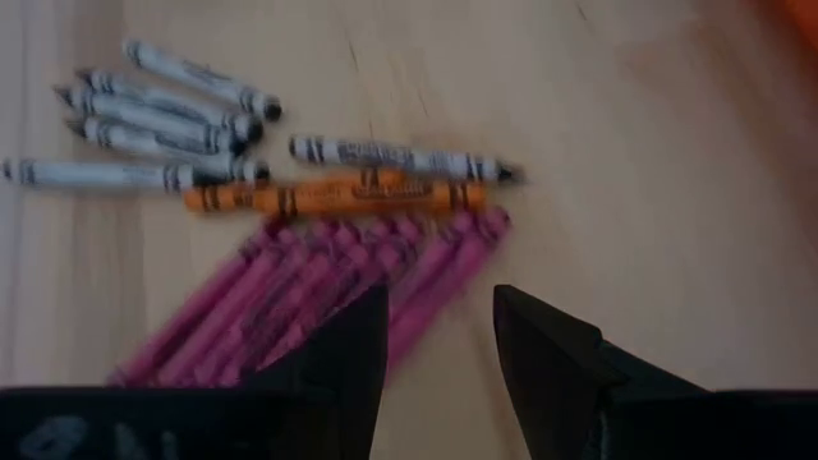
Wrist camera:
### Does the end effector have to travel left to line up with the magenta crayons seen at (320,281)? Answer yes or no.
Yes.

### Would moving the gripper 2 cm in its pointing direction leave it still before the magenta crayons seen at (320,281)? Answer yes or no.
Yes.

